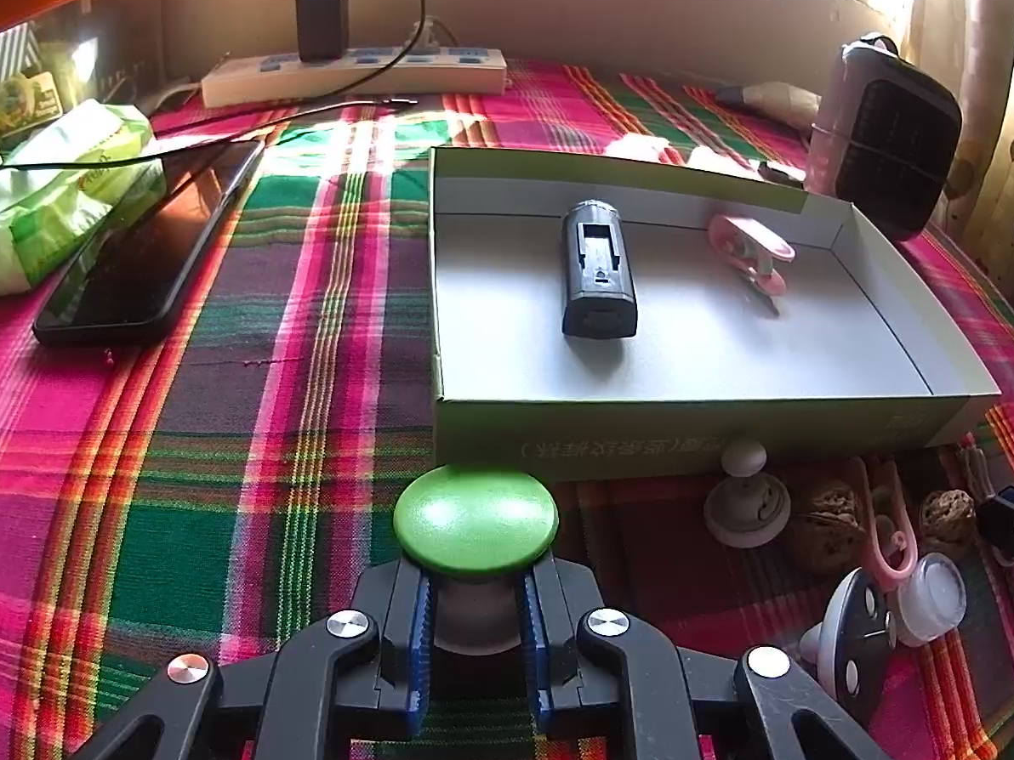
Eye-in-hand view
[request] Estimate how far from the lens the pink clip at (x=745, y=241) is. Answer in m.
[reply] 0.215 metres
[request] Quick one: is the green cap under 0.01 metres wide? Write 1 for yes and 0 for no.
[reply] 0
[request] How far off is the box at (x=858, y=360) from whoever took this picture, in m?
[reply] 0.194 metres
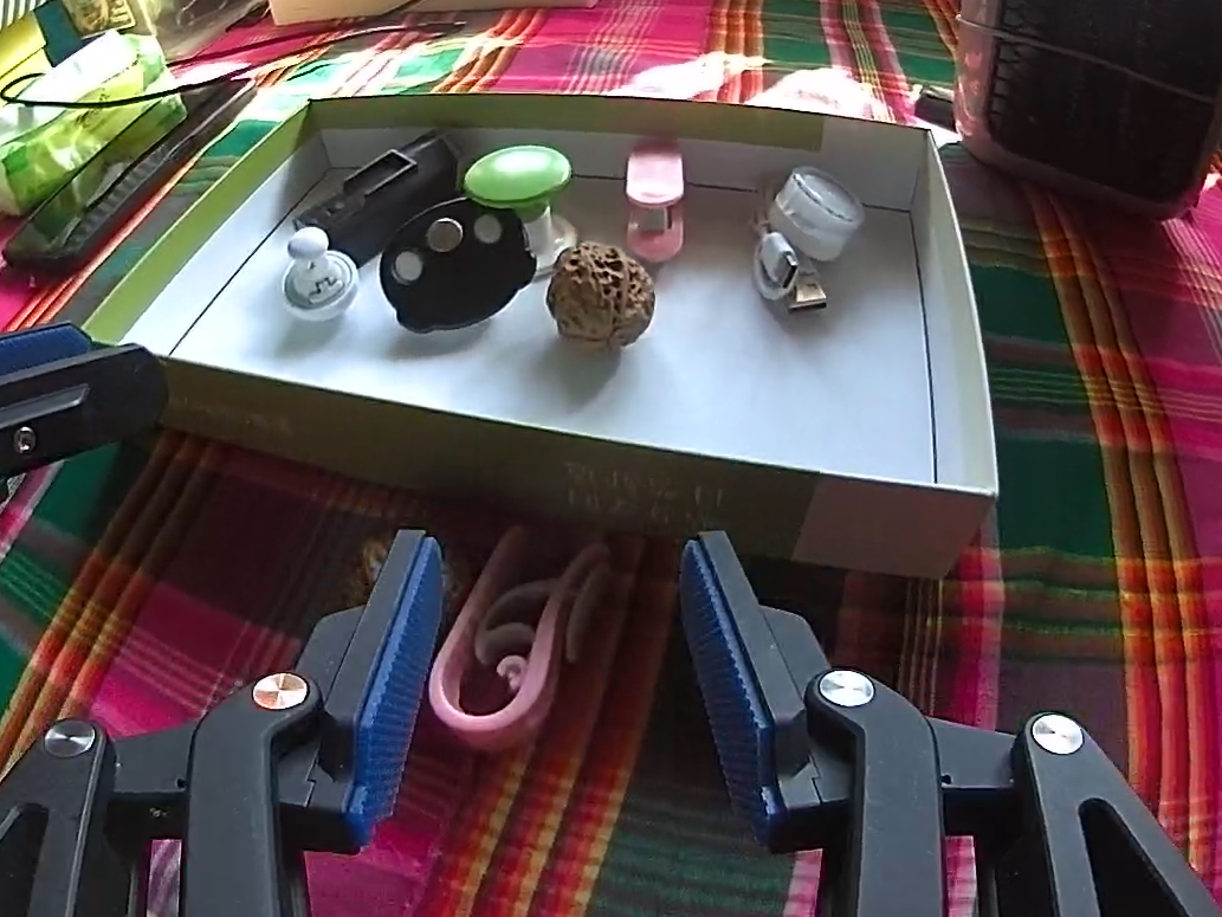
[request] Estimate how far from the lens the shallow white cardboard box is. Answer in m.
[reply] 0.175 metres
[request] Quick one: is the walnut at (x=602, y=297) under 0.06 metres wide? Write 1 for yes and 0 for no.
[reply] 1
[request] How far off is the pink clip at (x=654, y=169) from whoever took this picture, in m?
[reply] 0.225 metres
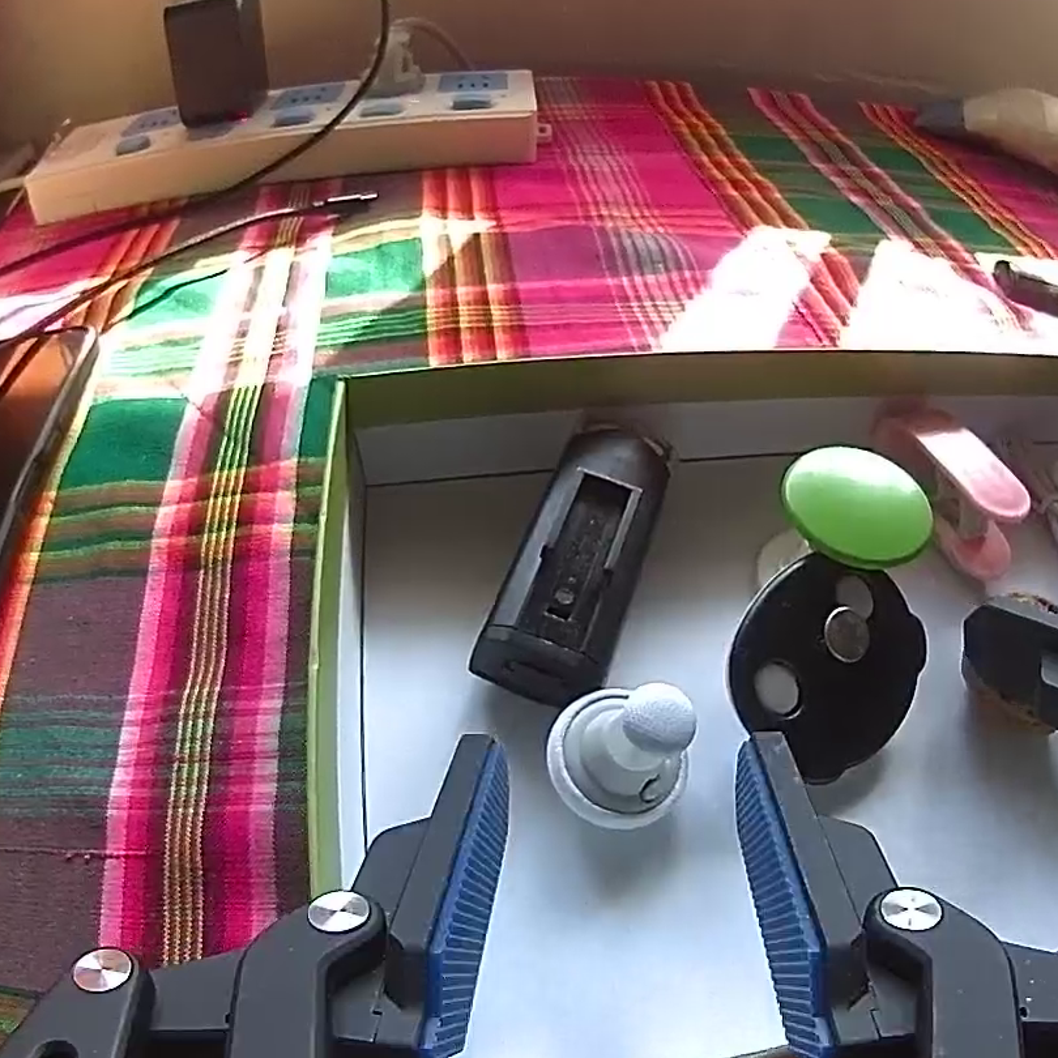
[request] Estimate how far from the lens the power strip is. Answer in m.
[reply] 0.310 metres
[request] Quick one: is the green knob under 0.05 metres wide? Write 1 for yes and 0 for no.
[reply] 1
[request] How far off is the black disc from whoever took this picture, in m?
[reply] 0.153 metres
